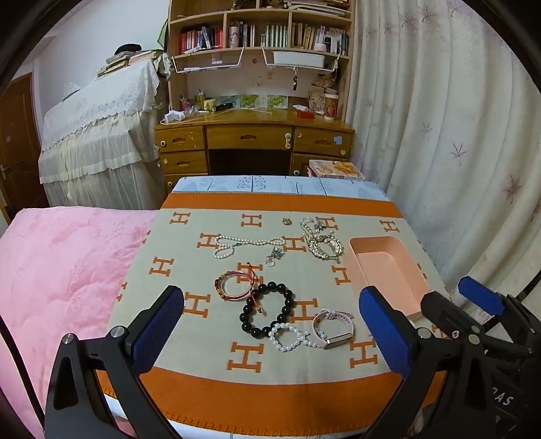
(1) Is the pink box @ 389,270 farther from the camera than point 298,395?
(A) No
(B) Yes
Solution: B
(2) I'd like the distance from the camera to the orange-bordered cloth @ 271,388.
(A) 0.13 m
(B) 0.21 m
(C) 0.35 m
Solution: B
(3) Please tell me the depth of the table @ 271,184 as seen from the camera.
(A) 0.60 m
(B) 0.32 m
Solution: A
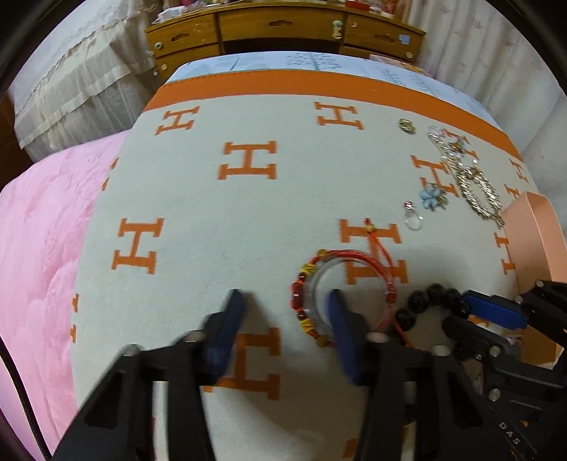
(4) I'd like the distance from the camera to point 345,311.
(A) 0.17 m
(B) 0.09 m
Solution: B
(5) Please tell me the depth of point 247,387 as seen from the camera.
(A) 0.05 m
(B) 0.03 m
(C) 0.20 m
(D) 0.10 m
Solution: D
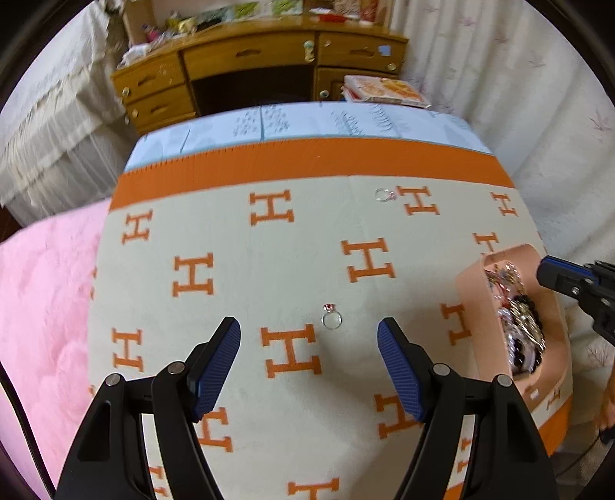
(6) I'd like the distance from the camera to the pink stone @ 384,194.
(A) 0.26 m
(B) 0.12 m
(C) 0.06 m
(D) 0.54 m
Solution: A
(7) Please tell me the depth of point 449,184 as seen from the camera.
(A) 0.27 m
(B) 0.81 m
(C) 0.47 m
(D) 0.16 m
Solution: A
